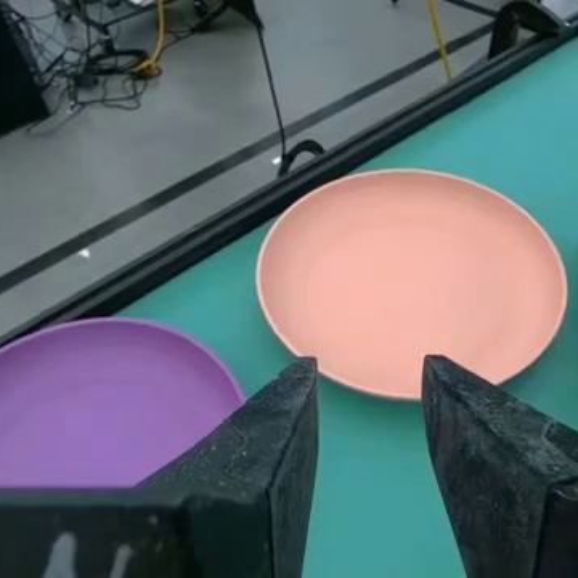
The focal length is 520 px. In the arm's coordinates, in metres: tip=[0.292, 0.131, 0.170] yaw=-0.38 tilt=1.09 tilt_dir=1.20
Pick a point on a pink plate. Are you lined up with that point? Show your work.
Pink plate: at (410, 272)
Going straight down, the gripper lands: below the picture
Error right in the picture: about 0.045 m
Error up in the picture: about 0.192 m
Picture right, in the arm's axes = (cos(yaw), sin(yaw)) = (cos(-0.38), sin(-0.38)) = (0.929, -0.371)
Picture up, in the arm's axes = (-sin(yaw), cos(yaw)) = (0.371, 0.929)
Move = error right * picture right + error up * picture up = 0.045 * (0.929, -0.371) + 0.192 * (0.371, 0.929) = (0.113, 0.162) m
Target = tip + move = (0.292, 0.131) + (0.113, 0.162) = (0.405, 0.293) m
Distance to move = sqrt(0.113^2 + 0.162^2) = 0.198 m
Lined up (within 0.02 m)? 0.198 >= 0.02, so no
